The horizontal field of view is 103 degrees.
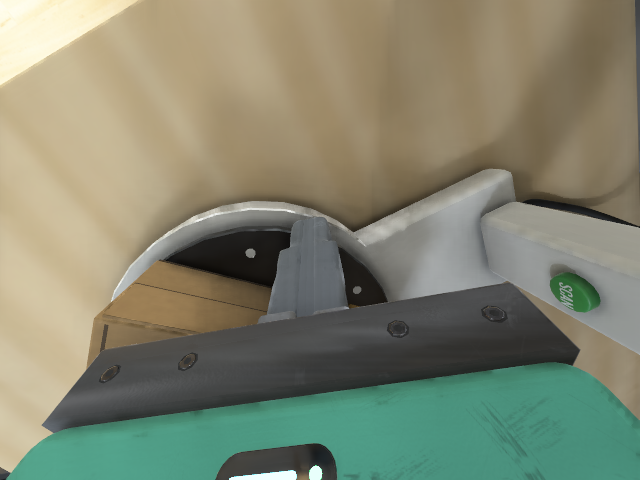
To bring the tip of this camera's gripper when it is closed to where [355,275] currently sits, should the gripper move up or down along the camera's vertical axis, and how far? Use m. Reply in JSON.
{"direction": "down", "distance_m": 0.028}

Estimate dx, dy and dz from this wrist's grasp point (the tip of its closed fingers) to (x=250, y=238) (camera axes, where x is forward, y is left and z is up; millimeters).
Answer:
(-3, 36, -3)

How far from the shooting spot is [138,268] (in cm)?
15.5

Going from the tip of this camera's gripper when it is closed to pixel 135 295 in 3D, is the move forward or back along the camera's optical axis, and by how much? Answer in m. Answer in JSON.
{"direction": "back", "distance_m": 0.042}

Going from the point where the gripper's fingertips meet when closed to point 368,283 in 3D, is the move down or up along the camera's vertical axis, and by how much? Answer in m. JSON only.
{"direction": "down", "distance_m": 0.033}

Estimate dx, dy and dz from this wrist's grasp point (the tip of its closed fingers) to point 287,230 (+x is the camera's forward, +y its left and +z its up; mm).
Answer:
(0, 15, 2)

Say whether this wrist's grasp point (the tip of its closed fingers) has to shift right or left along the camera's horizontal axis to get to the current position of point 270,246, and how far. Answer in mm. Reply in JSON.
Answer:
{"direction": "left", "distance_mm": 25}

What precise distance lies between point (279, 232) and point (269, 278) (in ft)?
0.101

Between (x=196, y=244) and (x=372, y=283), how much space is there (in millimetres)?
112

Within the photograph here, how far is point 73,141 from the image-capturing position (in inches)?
5.92

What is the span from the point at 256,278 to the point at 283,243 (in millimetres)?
28

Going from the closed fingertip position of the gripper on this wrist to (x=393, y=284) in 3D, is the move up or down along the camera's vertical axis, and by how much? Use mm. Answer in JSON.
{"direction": "down", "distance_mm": 37}

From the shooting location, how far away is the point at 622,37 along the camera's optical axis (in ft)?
0.593

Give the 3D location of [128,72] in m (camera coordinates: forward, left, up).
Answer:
(0.144, 0.107, 0.094)

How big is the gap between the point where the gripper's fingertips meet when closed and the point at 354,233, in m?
0.047

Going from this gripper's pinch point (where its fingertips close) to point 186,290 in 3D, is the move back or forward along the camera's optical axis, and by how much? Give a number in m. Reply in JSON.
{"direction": "back", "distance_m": 0.024}

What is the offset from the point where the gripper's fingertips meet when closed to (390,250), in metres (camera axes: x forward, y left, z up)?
(0.026, -0.053, -0.011)

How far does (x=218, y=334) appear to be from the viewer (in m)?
0.067

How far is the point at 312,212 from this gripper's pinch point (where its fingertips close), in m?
0.024

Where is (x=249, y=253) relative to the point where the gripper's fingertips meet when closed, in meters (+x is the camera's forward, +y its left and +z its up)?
(0.000, 0.038, -0.012)
